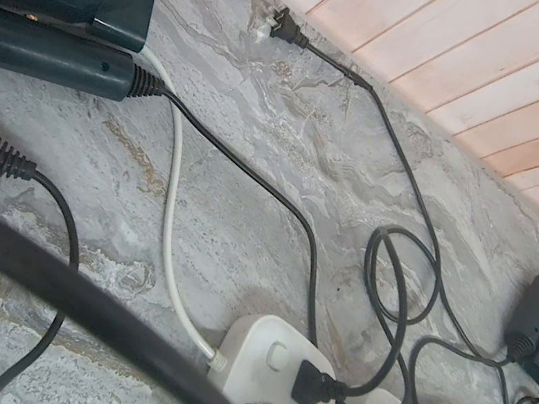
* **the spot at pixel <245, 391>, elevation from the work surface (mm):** 29
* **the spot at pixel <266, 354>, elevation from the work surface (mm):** 29
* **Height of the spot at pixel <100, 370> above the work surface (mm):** 0
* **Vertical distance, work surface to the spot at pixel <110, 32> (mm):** 33
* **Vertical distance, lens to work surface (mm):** 302
